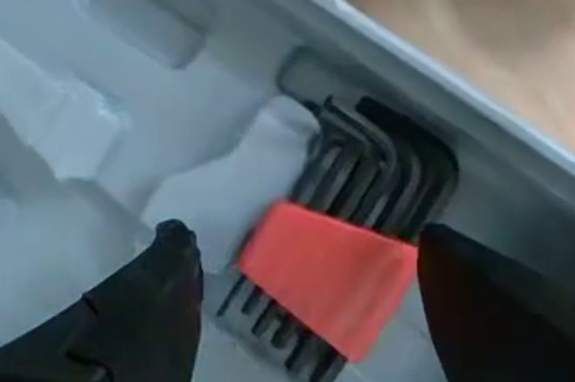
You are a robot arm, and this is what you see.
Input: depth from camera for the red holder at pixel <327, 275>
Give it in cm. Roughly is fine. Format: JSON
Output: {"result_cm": 12}
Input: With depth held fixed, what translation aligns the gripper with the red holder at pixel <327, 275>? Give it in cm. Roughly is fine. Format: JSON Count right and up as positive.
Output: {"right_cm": 0, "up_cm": -1}
